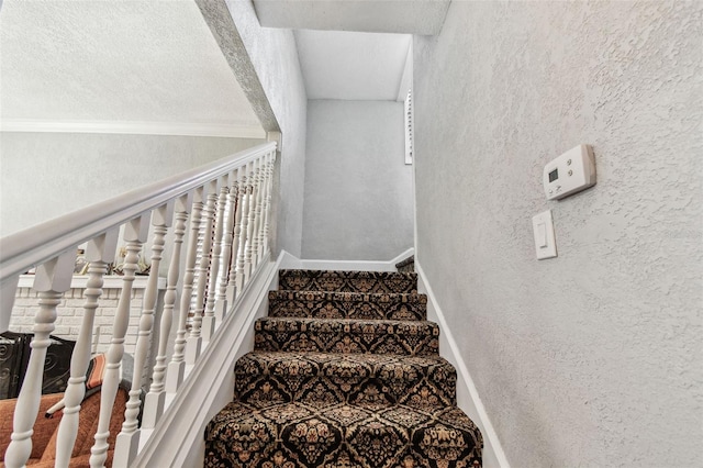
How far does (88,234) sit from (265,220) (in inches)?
54.6

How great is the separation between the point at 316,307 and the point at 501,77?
1.50m

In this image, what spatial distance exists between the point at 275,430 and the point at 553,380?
2.88 feet

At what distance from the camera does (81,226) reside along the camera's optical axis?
0.71 m

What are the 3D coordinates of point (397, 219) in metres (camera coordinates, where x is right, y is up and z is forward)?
(0.53, 0.17, 3.82)

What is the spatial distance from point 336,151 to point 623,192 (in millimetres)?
3493

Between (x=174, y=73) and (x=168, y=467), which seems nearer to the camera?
(x=168, y=467)

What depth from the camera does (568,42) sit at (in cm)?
77

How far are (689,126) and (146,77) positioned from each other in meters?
3.24

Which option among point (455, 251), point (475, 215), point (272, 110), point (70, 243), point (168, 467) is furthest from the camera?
point (272, 110)

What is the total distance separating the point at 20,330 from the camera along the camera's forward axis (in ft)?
9.15

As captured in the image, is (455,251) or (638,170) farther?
(455,251)

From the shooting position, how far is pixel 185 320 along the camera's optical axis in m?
1.16

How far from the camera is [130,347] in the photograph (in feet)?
9.07

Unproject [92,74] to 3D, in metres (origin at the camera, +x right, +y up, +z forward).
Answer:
(-2.03, 1.25, 2.58)

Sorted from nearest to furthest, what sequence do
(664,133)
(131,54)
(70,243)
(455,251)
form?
(664,133) < (70,243) < (455,251) < (131,54)

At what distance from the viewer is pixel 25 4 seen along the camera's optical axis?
6.37 feet

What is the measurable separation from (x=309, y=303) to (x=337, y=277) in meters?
0.38

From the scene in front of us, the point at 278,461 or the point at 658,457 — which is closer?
the point at 658,457

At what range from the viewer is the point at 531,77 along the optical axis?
922 mm

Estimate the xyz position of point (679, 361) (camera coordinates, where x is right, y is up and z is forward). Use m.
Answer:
(0.51, -0.20, 0.51)

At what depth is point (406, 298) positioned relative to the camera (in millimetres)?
1991

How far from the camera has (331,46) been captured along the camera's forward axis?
320cm
